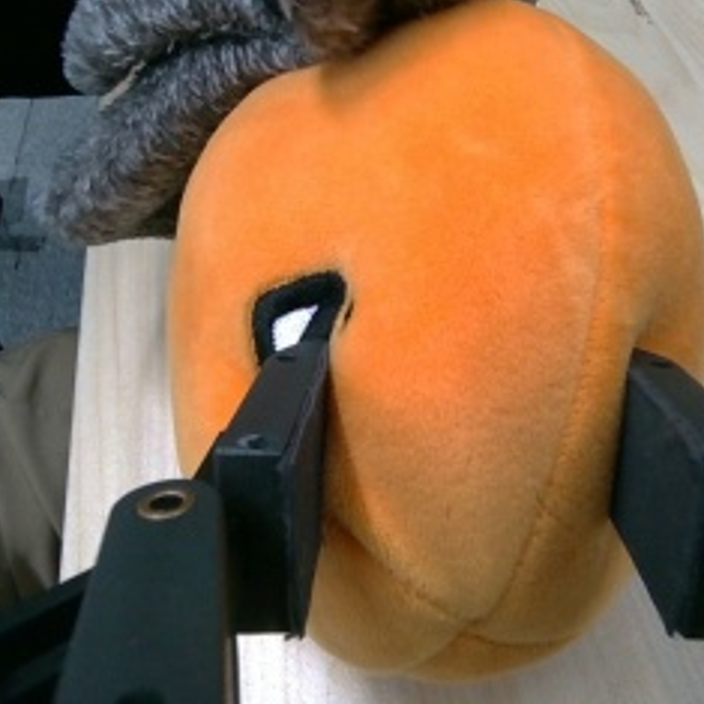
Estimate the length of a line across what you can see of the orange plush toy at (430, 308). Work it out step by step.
Real size ≈ 10.1 cm
Edges: (331, 65), (567, 641)
Size in pixels = √((567 - 331)² + (641 - 65)²) = 622 px
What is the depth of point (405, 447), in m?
0.085
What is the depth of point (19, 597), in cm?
27.4
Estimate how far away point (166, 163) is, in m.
0.158
